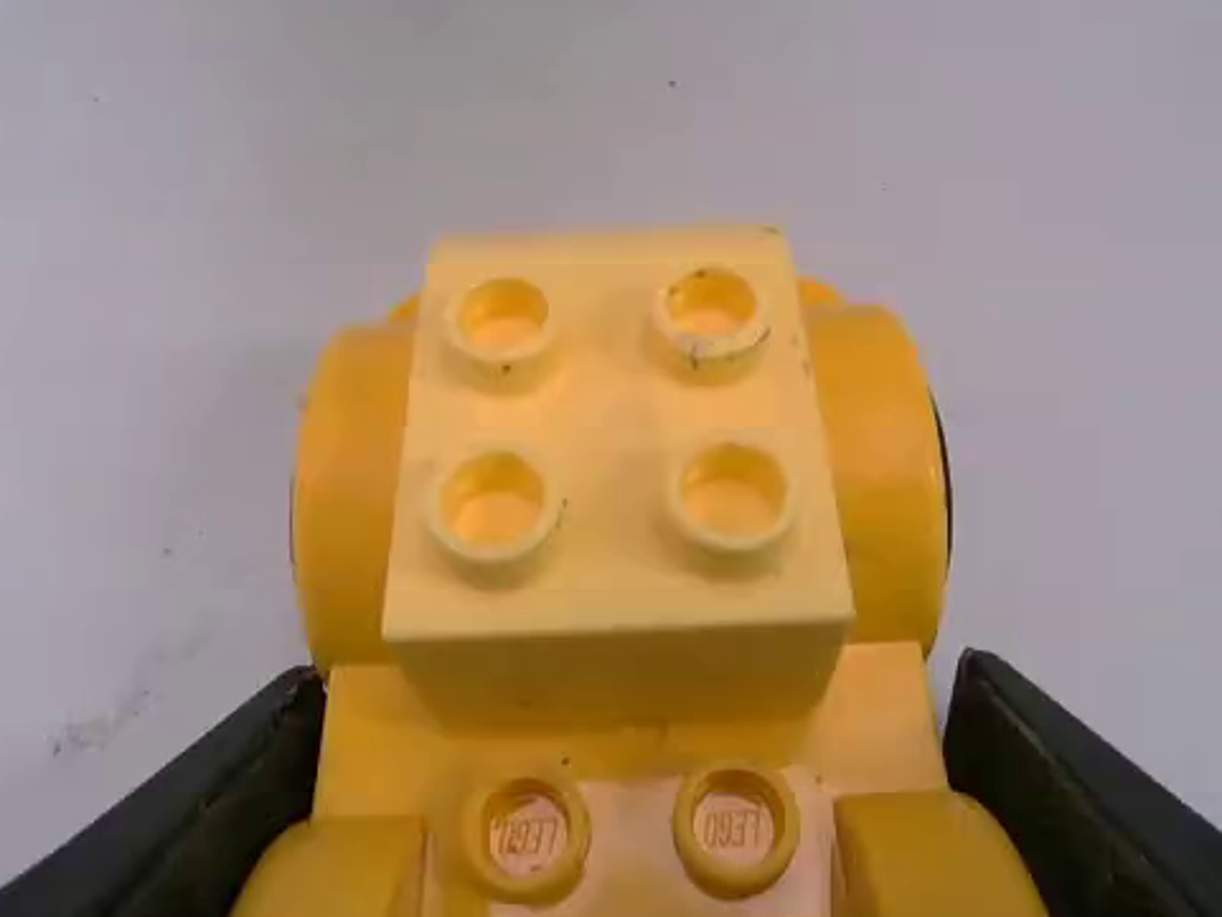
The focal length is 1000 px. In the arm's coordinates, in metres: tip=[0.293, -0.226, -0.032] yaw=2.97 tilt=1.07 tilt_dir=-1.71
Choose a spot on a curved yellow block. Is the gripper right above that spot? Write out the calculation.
Curved yellow block: pixel (936, 880)
Going straight down, the gripper lands at: (639, 715)
Gap right in the image ~ 0.021 m
Gap up in the image ~ -0.018 m
Image right, in the arm's axes = (cos(yaw), sin(yaw)) = (cos(2.97), sin(2.97)) = (-0.985, 0.171)
Image up, in the arm's axes = (-sin(yaw), cos(yaw)) = (-0.171, -0.985)
Move = gap right * image right + gap up * image up = 0.021 * (-0.985, 0.171) + (-0.018) * (-0.171, -0.985) = (-0.018, 0.021) m
Target = tip + move = (0.293, -0.226) + (-0.018, 0.021) = (0.275, -0.205) m
Distance to move = sqrt((-0.018)**2 + 0.021**2) = 0.028 m
Lined up (within 0.02 m)? 0.028 >= 0.02, so no
